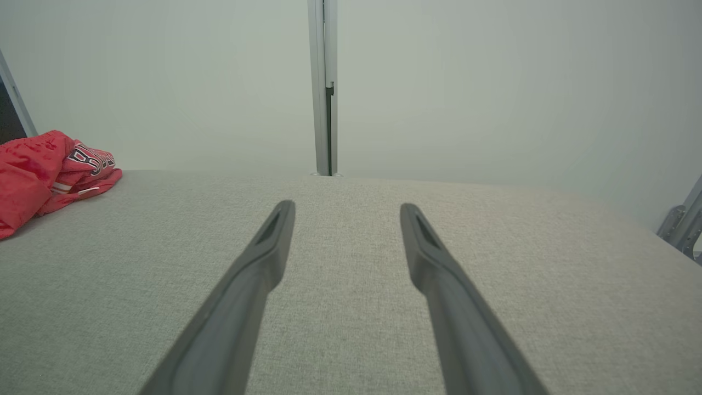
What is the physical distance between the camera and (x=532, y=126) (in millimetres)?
674

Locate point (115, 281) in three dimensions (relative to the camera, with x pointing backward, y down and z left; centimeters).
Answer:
(-26.1, 8.7, 23.4)

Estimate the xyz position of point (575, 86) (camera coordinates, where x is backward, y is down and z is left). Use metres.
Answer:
(-0.619, -0.258, -0.537)

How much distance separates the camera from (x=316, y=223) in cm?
34.8

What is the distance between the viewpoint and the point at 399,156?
759mm

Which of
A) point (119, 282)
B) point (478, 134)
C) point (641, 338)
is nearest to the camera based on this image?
point (641, 338)

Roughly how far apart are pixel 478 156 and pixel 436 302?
2.441ft

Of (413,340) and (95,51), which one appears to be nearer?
(413,340)

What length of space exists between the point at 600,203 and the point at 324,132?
2.013 feet

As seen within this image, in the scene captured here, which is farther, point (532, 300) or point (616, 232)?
point (616, 232)

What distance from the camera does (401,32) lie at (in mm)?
621

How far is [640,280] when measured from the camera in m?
0.267

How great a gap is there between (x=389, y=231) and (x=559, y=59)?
2.044ft

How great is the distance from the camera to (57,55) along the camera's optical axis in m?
0.734

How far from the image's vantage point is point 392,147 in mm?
750

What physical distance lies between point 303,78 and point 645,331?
2.424ft

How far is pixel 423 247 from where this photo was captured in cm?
8.3

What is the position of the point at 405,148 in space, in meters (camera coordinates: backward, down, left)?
(-0.746, -0.129, -0.156)

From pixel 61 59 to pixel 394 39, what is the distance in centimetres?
95.7

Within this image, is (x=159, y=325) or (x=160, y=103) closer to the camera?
(x=159, y=325)

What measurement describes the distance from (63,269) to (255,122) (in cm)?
56.8

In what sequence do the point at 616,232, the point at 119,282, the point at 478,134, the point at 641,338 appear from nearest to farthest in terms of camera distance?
the point at 641,338
the point at 119,282
the point at 616,232
the point at 478,134

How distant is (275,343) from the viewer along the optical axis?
8.26 inches
